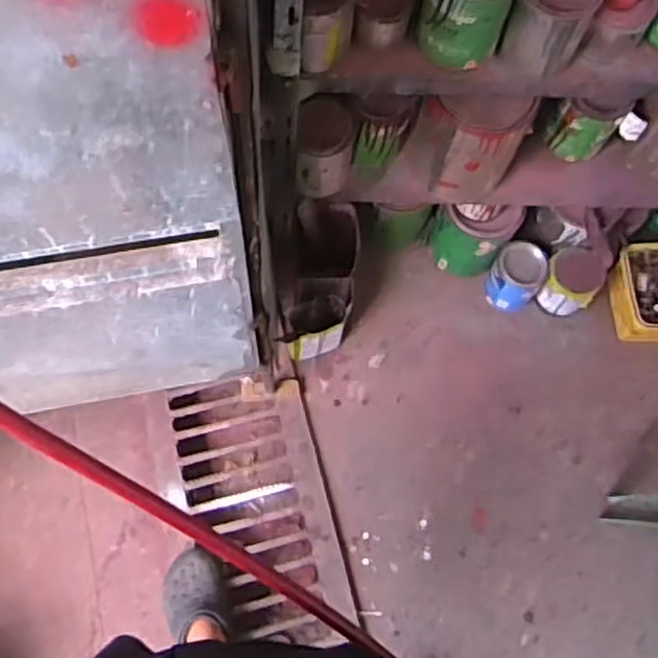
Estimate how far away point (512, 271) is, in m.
1.528
